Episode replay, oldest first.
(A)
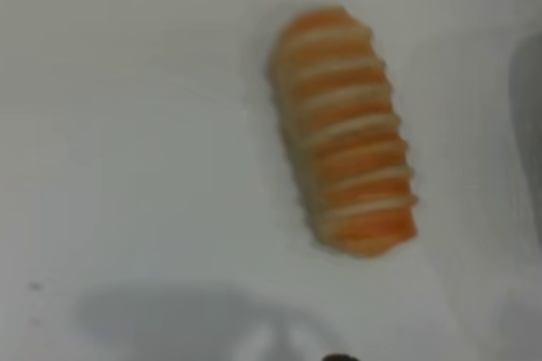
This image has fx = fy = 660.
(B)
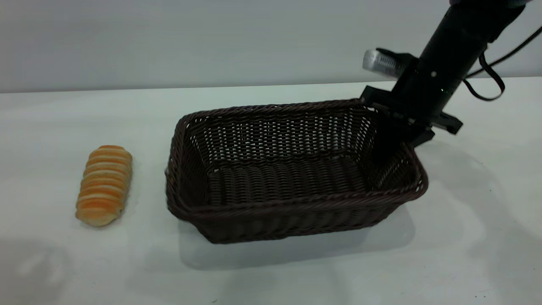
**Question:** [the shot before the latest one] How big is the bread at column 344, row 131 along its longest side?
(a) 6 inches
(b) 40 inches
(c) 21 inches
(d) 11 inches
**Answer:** (a) 6 inches

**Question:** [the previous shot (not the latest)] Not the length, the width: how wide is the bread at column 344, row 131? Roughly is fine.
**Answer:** 3 inches

